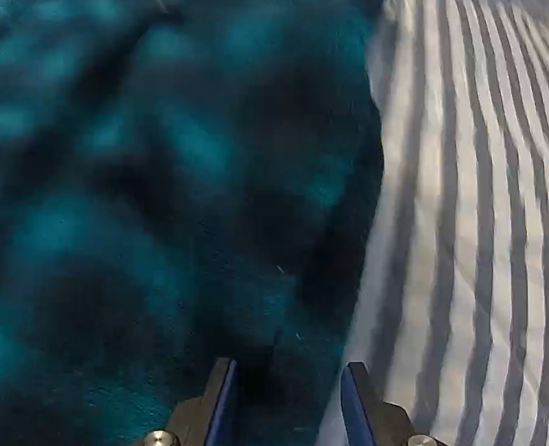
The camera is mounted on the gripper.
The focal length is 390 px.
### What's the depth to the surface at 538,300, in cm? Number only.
15.9

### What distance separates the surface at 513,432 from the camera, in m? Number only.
0.127

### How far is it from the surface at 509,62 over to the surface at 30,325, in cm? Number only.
36.9

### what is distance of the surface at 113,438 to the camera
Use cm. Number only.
10.2

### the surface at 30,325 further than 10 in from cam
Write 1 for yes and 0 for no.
0

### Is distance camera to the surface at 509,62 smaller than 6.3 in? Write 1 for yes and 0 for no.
0

